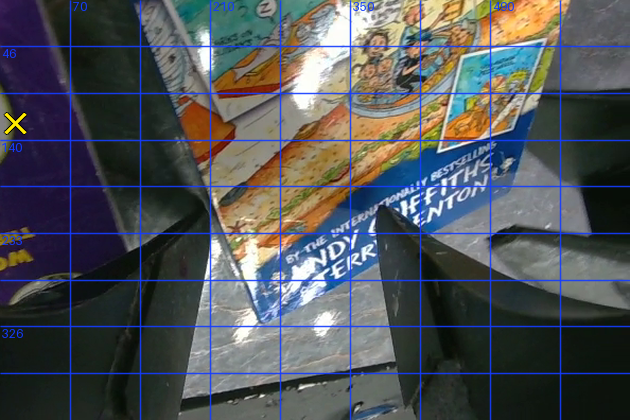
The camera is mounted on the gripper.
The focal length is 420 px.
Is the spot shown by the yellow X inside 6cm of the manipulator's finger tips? Nope.
